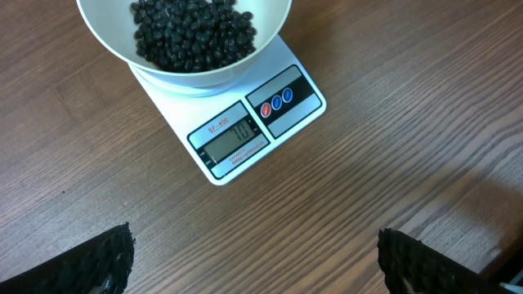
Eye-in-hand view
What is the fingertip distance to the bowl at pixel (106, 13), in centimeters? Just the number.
23.0
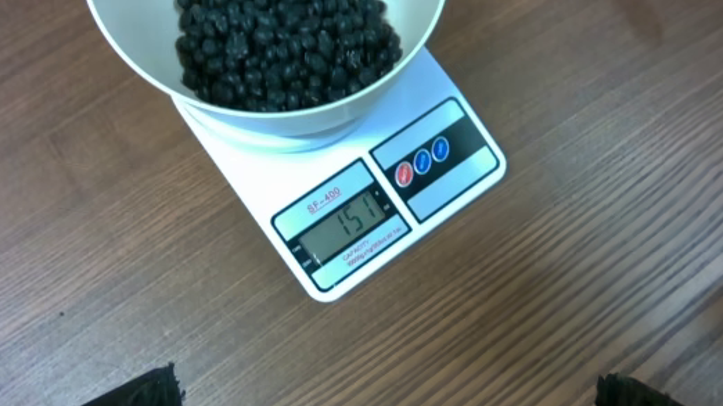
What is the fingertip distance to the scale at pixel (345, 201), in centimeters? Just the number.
18.9
